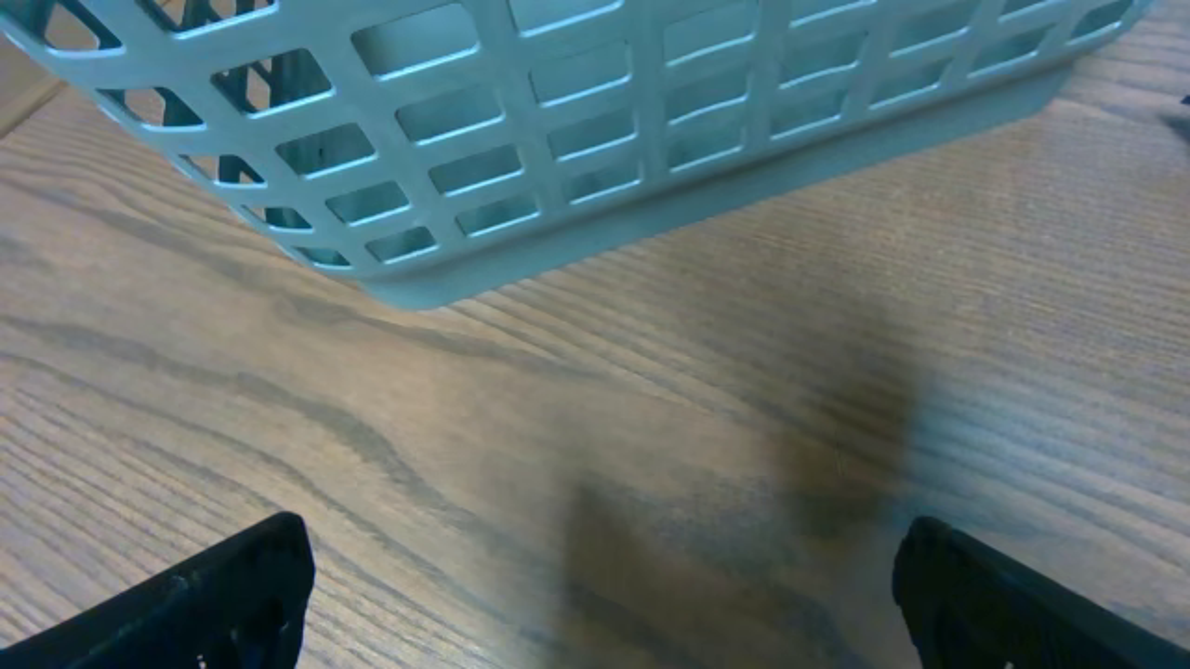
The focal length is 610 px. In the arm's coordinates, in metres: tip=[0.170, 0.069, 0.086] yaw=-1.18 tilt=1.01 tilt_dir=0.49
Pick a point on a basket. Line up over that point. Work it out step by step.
Basket: at (452, 142)
Going straight down, the gripper lands at: (645, 620)
Offset right in the image ~ -0.041 m
Offset up in the image ~ 0.107 m
Image right, in the arm's axes = (cos(yaw), sin(yaw)) = (cos(-1.18), sin(-1.18)) = (0.381, -0.925)
Image up, in the arm's axes = (-sin(yaw), cos(yaw)) = (0.925, 0.381)
Move = offset right * image right + offset up * image up = -0.041 * (0.381, -0.925) + 0.107 * (0.925, 0.381) = (0.083, 0.079) m
Goal = tip + move = (0.170, 0.069) + (0.083, 0.079) = (0.253, 0.148) m
Length of the move = sqrt(0.083**2 + 0.079**2) = 0.115 m
Lined up before the move (within 0.02 m)? 0.115 >= 0.02, so no
